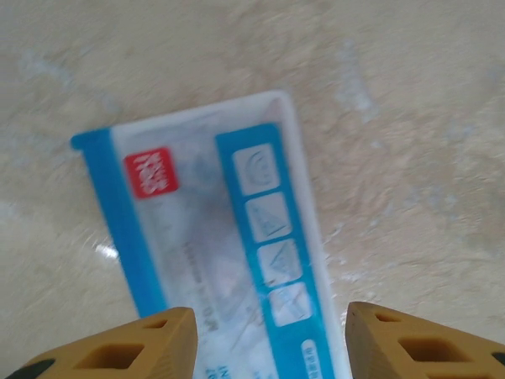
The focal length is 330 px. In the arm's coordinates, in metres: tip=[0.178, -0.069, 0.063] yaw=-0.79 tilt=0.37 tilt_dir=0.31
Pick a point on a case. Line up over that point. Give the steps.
Case: at (211, 244)
Where the gripper would land: (252, 266)
Offset right in the image ≈ -0.018 m
Offset up in the image ≈ 0.011 m
Image right, in the arm's axes = (cos(yaw), sin(yaw)) = (cos(-0.79), sin(-0.79)) = (0.704, -0.710)
Image up, in the arm's axes = (-sin(yaw), cos(yaw)) = (0.710, 0.704)
Move = offset right × image right + offset up × image up = -0.018 × (0.704, -0.710) + 0.011 × (0.710, 0.704) = (-0.005, 0.021) m
Target = tip + move = (0.178, -0.069) + (-0.005, 0.021) = (0.173, -0.048) m
Distance to move = √((-0.005)² + 0.021²) = 0.022 m
Lined up to begin with (within 0.02 m)? 0.022 ≥ 0.02, so no
